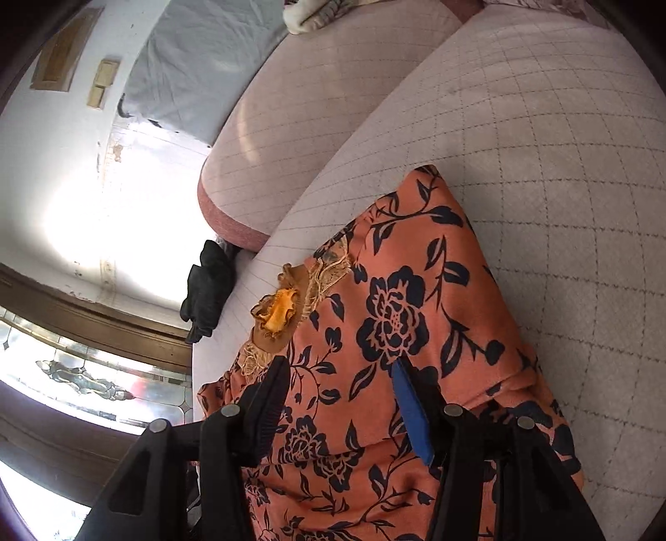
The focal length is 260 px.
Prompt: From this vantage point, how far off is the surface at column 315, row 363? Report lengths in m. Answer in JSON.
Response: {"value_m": 0.242}

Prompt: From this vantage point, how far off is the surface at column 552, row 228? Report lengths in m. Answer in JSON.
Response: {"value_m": 0.119}

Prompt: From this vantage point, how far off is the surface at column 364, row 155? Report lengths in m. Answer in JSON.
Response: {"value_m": 0.315}

